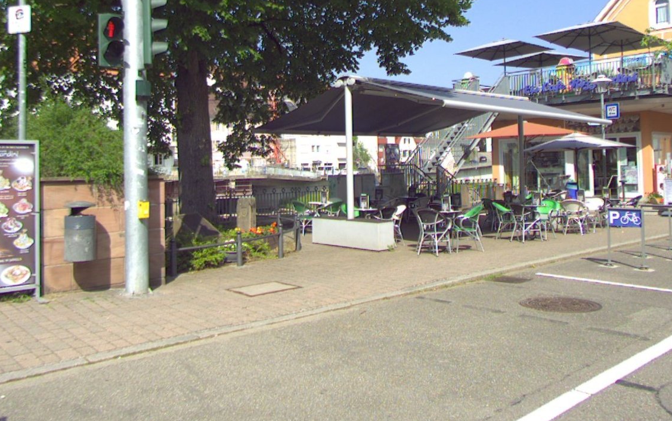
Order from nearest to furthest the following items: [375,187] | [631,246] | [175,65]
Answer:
[631,246] < [175,65] < [375,187]

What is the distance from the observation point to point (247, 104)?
57.8 feet

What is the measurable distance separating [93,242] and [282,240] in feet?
17.1

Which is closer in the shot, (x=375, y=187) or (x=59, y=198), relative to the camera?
(x=59, y=198)

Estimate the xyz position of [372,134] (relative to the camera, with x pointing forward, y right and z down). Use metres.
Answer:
(17.41, 1.06, -2.17)

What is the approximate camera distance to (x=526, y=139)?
20352 mm

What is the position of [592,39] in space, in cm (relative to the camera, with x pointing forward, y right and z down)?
(2375, 1015, -655)

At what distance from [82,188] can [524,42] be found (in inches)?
872

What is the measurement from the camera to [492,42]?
24585 millimetres

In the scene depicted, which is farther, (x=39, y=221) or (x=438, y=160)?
(x=438, y=160)

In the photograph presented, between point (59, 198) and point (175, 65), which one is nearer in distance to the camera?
point (59, 198)

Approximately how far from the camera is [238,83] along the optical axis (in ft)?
45.6

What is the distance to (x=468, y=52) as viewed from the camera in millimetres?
25448

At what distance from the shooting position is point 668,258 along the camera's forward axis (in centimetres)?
1009

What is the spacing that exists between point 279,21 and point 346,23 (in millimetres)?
2180

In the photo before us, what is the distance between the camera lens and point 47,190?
6580 mm

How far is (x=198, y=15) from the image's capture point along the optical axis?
419 inches

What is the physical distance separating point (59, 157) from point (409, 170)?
13096mm

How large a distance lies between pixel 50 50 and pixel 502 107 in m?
9.10

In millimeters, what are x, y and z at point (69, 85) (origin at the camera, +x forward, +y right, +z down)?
(12134, -5717, -2543)

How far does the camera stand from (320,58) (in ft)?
49.4

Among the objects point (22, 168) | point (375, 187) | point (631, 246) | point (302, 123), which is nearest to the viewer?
point (22, 168)

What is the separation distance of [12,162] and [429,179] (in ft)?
53.4
